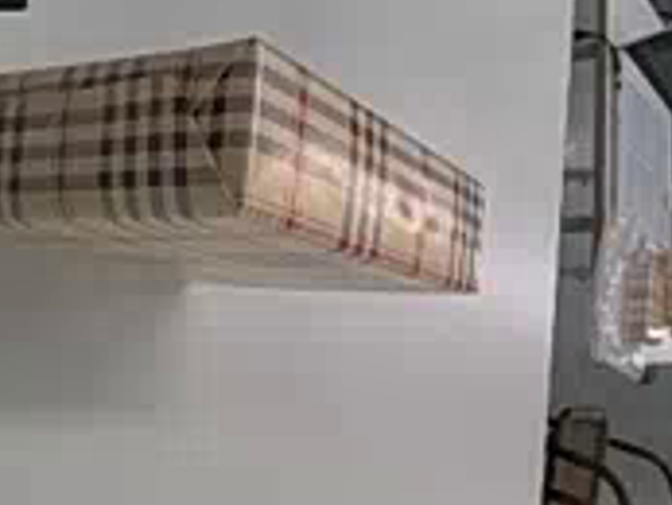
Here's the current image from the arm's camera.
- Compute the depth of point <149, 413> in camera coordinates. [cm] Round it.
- Depth: 28 cm.
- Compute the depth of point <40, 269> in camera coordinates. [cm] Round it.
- Depth: 25 cm.
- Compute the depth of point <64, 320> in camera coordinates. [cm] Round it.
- Depth: 25 cm.
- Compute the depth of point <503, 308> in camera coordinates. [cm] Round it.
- Depth: 53 cm.
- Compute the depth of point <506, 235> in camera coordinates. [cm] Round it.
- Depth: 54 cm.
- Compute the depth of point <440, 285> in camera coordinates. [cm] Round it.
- Depth: 21 cm.
